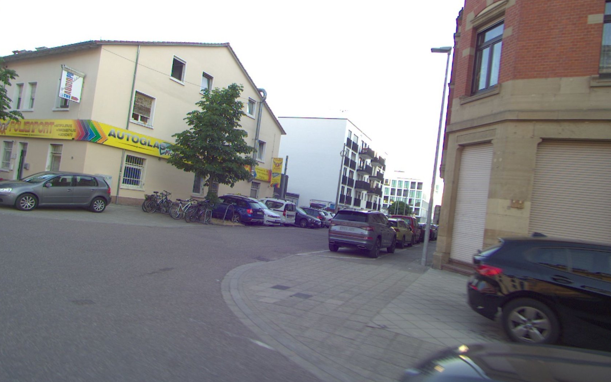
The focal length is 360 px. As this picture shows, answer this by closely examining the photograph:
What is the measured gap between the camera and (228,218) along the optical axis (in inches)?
816

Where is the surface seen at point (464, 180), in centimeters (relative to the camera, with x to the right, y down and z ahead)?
(490, -29, 1125)

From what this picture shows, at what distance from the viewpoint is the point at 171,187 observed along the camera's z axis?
2250 centimetres

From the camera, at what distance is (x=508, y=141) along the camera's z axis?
972 cm

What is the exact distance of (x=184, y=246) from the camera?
9966 mm

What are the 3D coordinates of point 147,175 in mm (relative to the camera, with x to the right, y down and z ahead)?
(-9386, -880, 20826)

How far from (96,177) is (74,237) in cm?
679

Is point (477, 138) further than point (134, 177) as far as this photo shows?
No

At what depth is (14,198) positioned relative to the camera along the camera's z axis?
473 inches

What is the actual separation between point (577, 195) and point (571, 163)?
79cm

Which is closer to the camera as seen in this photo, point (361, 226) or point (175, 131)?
point (361, 226)

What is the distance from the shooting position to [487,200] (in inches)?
409

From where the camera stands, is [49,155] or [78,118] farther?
[49,155]

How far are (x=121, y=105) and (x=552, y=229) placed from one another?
64.3 feet

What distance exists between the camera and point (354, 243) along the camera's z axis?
40.6ft

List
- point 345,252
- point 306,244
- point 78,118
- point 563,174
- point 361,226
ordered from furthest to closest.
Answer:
1. point 78,118
2. point 306,244
3. point 345,252
4. point 361,226
5. point 563,174

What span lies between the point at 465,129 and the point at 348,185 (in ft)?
157

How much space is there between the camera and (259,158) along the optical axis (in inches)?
1237

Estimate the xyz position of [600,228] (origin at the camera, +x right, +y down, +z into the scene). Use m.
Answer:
(7.10, 0.87, 8.89)

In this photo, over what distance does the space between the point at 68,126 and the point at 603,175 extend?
861 inches

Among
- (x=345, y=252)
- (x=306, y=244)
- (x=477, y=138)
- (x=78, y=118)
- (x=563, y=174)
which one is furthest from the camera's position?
(x=78, y=118)

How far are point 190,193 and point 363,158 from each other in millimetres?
45456

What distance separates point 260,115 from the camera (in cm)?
2967
